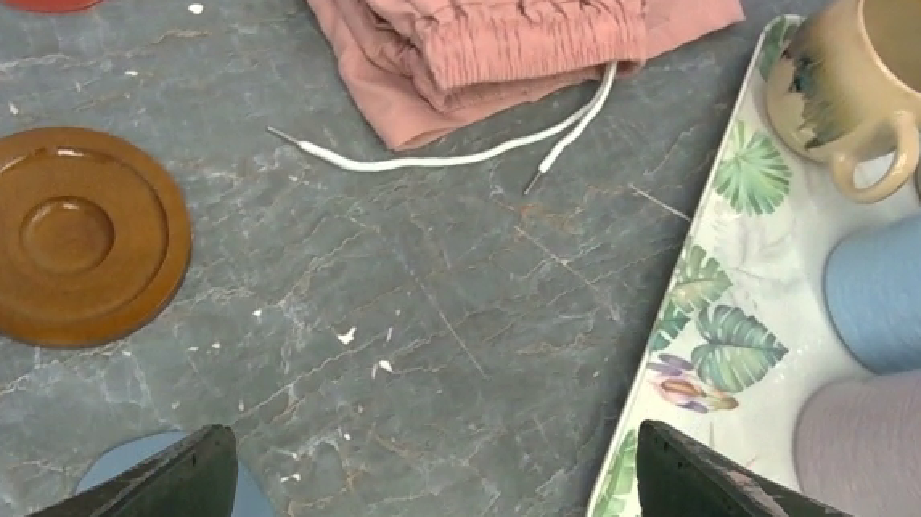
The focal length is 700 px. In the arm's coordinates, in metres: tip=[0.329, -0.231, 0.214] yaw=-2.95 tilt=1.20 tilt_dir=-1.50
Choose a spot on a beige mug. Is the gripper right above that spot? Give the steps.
Beige mug: at (868, 69)
Going straight down, the gripper lands at: (317, 512)
Error right in the picture ≈ 0.294 m
Error up in the picture ≈ 0.246 m
Picture right, in the arm's axes = (cos(yaw), sin(yaw)) = (cos(-2.95), sin(-2.95)) = (-0.982, -0.190)
Picture up, in the arm's axes = (-sin(yaw), cos(yaw)) = (0.190, -0.982)
Move = error right · picture right + error up · picture up = 0.294 · (-0.982, -0.190) + 0.246 · (0.190, -0.982) = (-0.242, -0.297) m
Target = tip + move = (0.329, -0.231) + (-0.242, -0.297) = (0.087, -0.528) m
Distance to move = √((-0.242)² + (-0.297)²) = 0.383 m
Lined up (within 0.02 m)? 0.383 ≥ 0.02, so no
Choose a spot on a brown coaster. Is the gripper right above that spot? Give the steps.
Brown coaster: at (58, 233)
Going straight down, the gripper lands at: (317, 512)
Error right in the picture ≈ -0.129 m
Error up in the picture ≈ 0.125 m
Picture right, in the arm's axes = (cos(yaw), sin(yaw)) = (cos(-2.95), sin(-2.95)) = (-0.982, -0.190)
Picture up, in the arm's axes = (-sin(yaw), cos(yaw)) = (0.190, -0.982)
Move = error right · picture right + error up · picture up = -0.129 · (-0.982, -0.190) + 0.125 · (0.190, -0.982) = (0.150, -0.098) m
Target = tip + move = (0.329, -0.231) + (0.150, -0.098) = (0.479, -0.329) m
Distance to move = √(0.150² + (-0.098)²) = 0.179 m
Lined up (within 0.02 m)? 0.179 ≥ 0.02, so no
